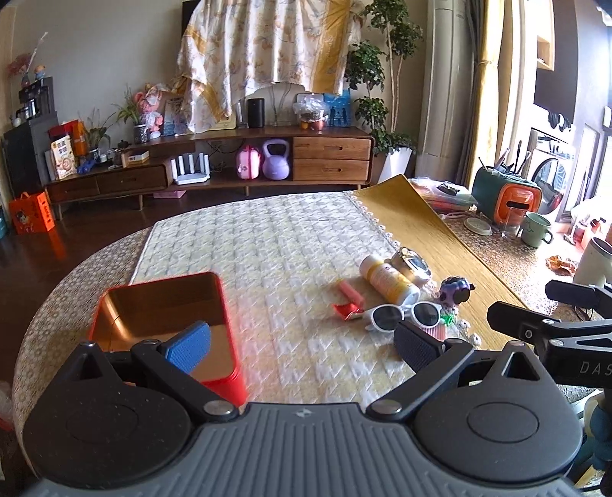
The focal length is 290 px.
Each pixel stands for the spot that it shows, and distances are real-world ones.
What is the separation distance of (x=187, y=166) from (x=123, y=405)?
2037 mm

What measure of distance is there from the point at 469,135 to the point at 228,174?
1.631 metres

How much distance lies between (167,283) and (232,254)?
0.584 feet

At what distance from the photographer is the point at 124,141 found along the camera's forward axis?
1689mm

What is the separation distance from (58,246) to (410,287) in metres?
2.081

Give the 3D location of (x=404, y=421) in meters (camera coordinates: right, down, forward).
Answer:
(0.024, 0.039, 0.056)

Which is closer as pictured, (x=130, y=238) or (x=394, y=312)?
(x=394, y=312)

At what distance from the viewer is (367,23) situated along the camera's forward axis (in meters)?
1.401

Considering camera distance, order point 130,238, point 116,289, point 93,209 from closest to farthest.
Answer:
point 116,289 < point 130,238 < point 93,209

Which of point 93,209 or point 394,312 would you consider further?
point 93,209

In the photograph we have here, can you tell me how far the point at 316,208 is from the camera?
71.0 cm

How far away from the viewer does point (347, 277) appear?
1.587 feet

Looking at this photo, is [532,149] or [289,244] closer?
[289,244]

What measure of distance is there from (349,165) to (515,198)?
1.259 m

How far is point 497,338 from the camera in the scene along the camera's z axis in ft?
1.169

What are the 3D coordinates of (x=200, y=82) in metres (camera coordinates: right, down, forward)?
(-0.657, -1.111, 1.512)

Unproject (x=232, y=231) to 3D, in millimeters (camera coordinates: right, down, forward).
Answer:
(-151, -51, 605)

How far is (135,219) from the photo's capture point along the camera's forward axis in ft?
5.550

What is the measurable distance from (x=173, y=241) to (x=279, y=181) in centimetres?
131.0

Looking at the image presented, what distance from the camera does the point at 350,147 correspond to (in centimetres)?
170.7

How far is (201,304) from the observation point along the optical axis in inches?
15.92

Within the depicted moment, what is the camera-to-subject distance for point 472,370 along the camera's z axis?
79mm

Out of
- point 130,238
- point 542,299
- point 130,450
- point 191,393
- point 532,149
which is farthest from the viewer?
point 532,149
